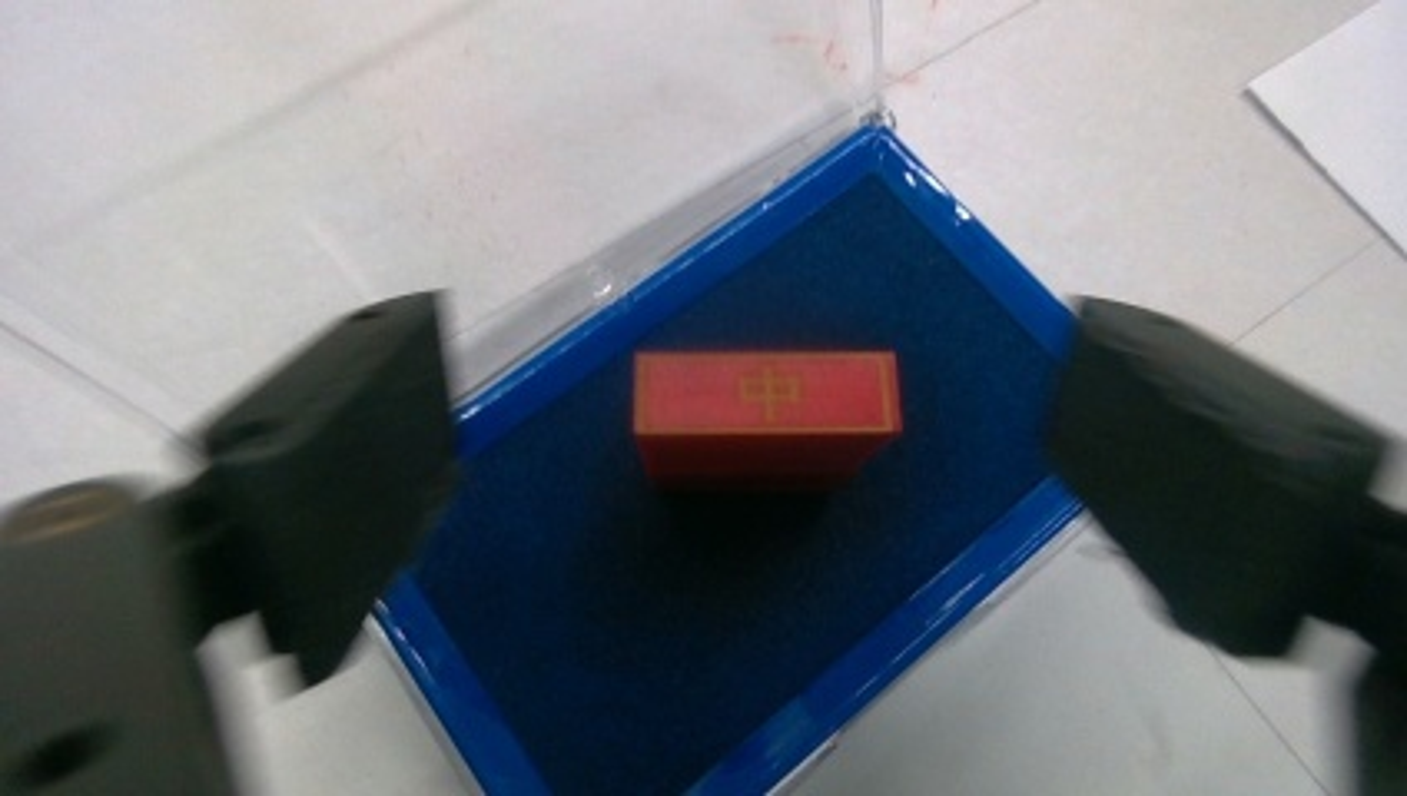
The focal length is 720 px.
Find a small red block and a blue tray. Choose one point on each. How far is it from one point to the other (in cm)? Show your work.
Small red block: at (754, 419), depth ≈ 9.0 cm
Blue tray: at (648, 638), depth ≈ 12.1 cm
Gap across the image ≈ 4.1 cm
Depth gap = 12.1 - 9.0 = 3.1 cm
Total distance = sqrt(gap across the image^2 + depth gap^2) = sqrt(4.1^2 + 3.1^2) = 5.1 cm
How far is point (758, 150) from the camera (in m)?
0.165
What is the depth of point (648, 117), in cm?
16.7
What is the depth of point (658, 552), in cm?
12.5
